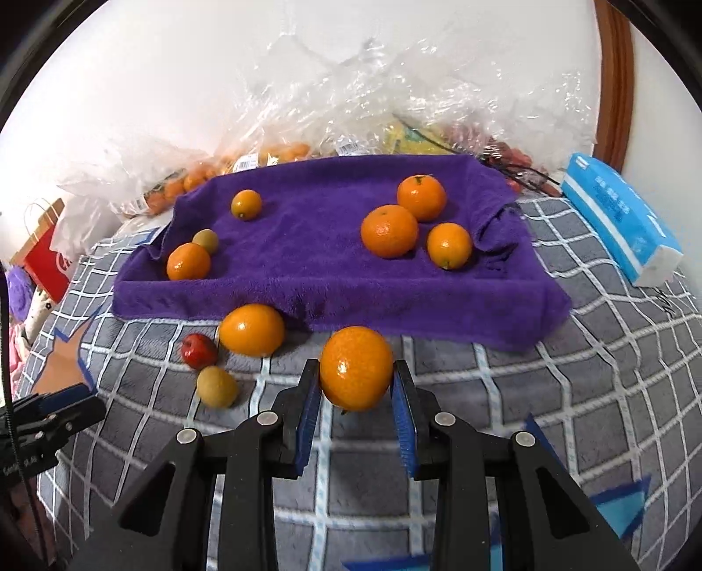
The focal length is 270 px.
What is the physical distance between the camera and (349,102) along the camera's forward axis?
0.298 metres

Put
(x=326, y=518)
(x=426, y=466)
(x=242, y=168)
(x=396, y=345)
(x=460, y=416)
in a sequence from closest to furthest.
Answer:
(x=426, y=466)
(x=326, y=518)
(x=460, y=416)
(x=396, y=345)
(x=242, y=168)

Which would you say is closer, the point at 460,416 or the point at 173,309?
the point at 460,416

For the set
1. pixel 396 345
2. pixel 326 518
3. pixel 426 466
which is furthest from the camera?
pixel 396 345

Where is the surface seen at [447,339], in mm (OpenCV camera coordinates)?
(52, 23, 149)

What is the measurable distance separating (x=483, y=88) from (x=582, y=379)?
0.432m

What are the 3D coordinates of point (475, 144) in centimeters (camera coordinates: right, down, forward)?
(14.4, -18.6, 26.5)

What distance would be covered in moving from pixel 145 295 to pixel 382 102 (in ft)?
1.131

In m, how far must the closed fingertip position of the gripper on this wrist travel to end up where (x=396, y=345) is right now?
0.034

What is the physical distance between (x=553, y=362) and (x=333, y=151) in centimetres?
32.3

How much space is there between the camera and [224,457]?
6.1 cm

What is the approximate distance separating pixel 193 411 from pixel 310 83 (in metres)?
0.412

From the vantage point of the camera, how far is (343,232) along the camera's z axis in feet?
0.750

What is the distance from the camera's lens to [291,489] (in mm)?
102

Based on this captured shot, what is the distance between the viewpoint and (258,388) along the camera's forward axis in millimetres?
142

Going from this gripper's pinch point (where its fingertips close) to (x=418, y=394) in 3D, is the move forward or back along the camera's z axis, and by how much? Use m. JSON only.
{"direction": "back", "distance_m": 0.038}

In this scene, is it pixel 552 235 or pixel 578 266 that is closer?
pixel 578 266

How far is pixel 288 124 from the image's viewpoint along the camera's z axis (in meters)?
0.326

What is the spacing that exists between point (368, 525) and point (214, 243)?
0.246 meters

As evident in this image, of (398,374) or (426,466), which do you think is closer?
(426,466)

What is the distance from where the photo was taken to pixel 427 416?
0.079 meters

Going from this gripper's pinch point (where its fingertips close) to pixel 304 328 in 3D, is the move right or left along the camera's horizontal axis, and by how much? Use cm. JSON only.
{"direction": "left", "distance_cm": 3.3}

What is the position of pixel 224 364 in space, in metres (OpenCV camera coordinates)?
(-0.084, 0.041, 0.155)

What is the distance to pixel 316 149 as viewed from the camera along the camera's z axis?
12.60 inches

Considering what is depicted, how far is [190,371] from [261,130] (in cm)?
34.9

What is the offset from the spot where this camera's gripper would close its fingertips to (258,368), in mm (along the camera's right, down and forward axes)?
(-60, 5, 22)

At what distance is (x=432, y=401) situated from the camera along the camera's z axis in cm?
8.7
